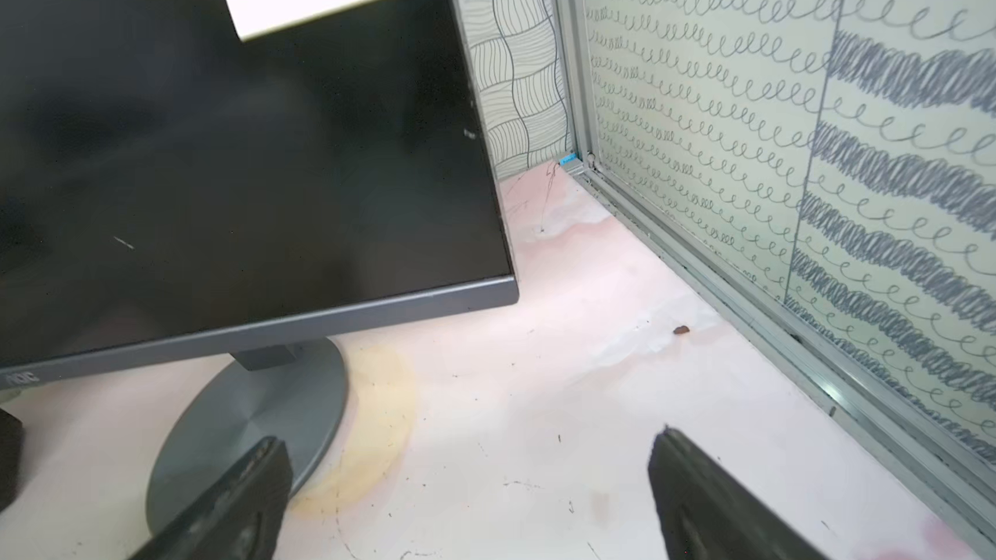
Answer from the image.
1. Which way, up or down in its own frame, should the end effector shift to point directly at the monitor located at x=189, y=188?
up
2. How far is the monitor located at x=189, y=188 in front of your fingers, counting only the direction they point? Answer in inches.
4.4 in
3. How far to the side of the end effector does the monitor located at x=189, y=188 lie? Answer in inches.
left: 5.3 in
